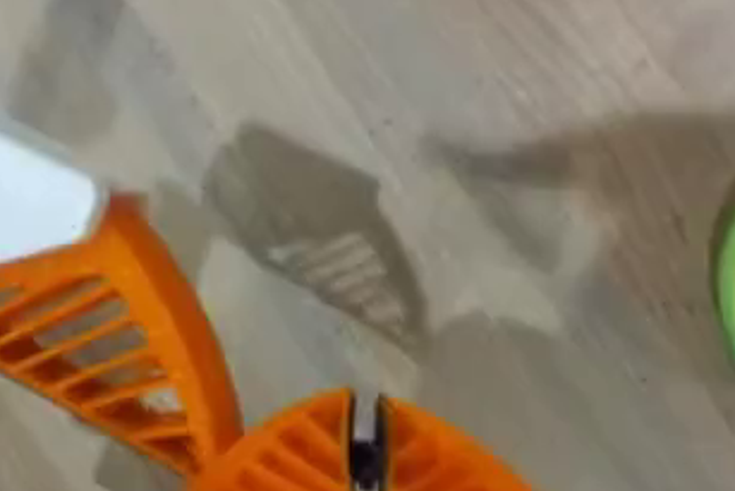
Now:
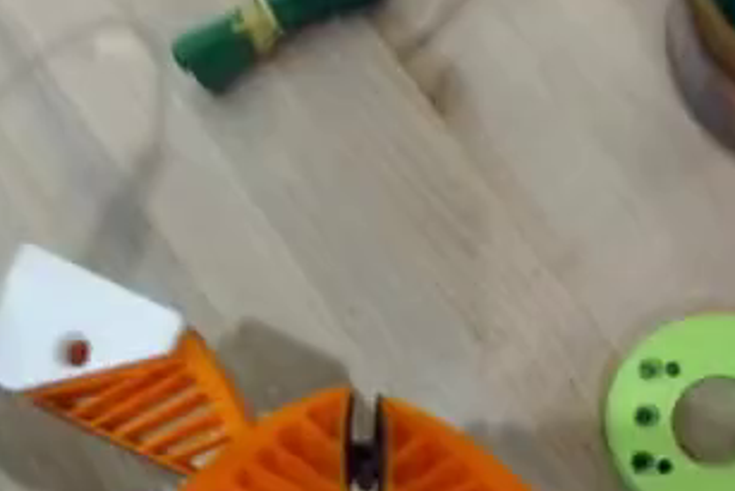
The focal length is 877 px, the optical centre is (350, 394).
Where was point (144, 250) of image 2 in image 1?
[114, 34]
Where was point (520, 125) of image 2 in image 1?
out of view
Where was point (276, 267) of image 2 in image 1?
[286, 57]
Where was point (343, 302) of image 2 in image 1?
[375, 107]
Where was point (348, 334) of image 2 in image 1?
[382, 150]
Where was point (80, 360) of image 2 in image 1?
out of view
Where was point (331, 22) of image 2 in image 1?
out of view
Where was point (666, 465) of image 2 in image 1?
out of view
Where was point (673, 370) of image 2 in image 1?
out of view
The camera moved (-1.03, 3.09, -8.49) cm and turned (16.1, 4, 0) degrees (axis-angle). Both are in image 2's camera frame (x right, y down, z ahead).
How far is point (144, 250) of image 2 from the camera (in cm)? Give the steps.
Match in image 1: (114, 34)
Lens distortion: small
With the camera's turn undone = (114, 34) rotated by (-16.1, -4, 0) degrees = (66, 294)
Disparity in x = 66 − 144 = -78 px
Pixels from centre = 66 − 350 = -284 px
Depth = (focal length × move right − pixels from centre × move ahead) ÷ disparity = (877 × (-1.03) − (-284) × (-8.49)) ÷ (-78) = (-903.31 − 2411.16) ÷ (-78) = -3314.47 ÷ (-78) = 42.5 cm
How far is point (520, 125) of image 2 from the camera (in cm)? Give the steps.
Match in image 1: out of view, so can't triangulate
Depth by eye ≈ 39.0 cm
